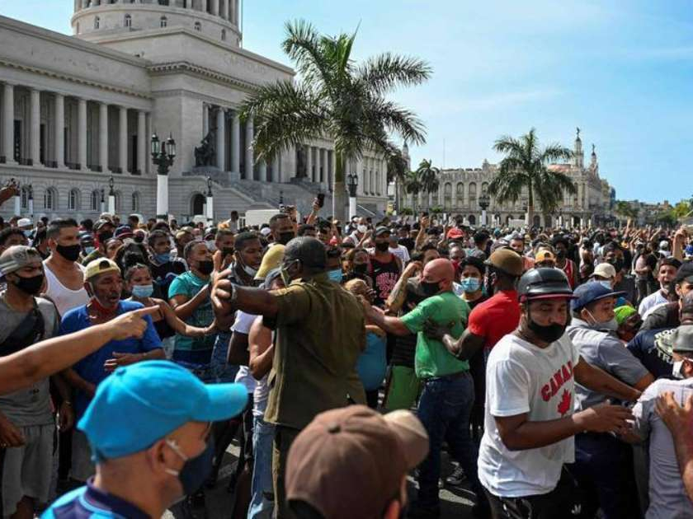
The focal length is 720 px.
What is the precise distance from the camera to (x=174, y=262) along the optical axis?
29.6 feet

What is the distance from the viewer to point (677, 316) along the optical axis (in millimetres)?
5373

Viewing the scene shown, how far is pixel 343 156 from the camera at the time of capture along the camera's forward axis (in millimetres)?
21180

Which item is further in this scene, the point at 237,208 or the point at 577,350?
the point at 237,208

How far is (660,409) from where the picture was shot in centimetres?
324

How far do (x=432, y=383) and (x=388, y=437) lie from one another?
370 centimetres

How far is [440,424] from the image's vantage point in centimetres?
546

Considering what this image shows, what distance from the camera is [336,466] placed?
70.4 inches

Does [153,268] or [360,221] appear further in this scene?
[360,221]

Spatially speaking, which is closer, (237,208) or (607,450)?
(607,450)

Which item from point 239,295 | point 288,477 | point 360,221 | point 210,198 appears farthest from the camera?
point 210,198

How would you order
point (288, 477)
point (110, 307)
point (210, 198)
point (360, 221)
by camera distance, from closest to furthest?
point (288, 477)
point (110, 307)
point (360, 221)
point (210, 198)

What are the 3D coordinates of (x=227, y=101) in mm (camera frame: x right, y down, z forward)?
(-10249, -13657, 63262)

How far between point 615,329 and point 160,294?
5334 mm

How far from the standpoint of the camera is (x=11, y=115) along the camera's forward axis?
51394mm

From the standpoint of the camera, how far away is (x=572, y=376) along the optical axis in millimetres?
3858

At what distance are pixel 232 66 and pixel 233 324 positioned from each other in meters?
62.1

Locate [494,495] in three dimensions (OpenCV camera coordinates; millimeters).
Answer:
(793, 1265, 3820)

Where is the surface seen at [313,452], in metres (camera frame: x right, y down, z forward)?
(-0.08, 0.48, 1.82)

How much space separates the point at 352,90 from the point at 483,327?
16645 mm

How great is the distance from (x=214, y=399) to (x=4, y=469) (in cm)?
306

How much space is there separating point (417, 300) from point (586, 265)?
218 inches

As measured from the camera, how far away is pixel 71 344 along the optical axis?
3022mm
